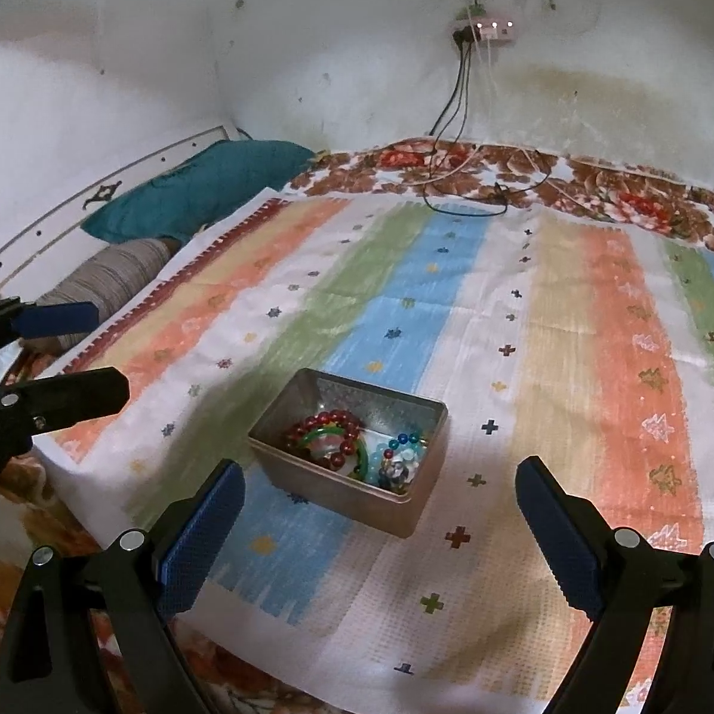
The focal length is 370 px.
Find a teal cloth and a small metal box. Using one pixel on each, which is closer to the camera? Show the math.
Teal cloth: at (225, 175), depth ~ 85.2 cm
Small metal box: at (391, 412), depth ~ 32.3 cm
Depths: 32.3 < 85.2
Closer to the camera: small metal box
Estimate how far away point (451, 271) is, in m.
0.56
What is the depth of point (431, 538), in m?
0.27
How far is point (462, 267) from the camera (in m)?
0.56
